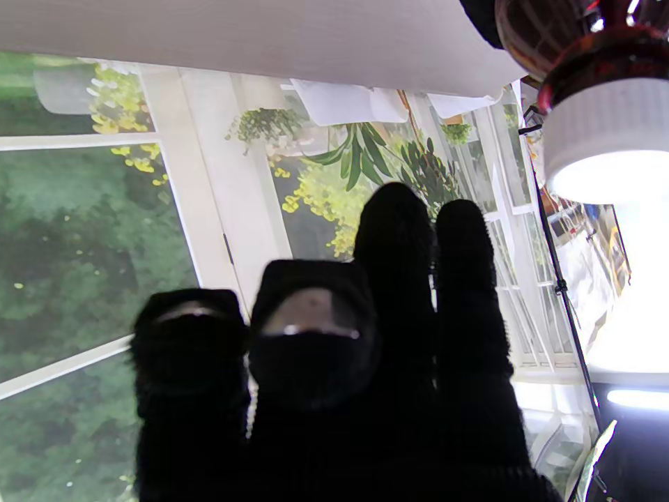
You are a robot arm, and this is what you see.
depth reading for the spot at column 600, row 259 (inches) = 88.1
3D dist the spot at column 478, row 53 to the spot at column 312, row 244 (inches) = 18.4
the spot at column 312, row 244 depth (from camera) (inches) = 22.9
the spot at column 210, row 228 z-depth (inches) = 18.7
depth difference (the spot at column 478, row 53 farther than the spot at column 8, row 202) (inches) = 12.5
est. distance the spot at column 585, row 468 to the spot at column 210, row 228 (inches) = 46.7
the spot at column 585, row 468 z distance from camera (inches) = 39.8
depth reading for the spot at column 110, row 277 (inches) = 15.8
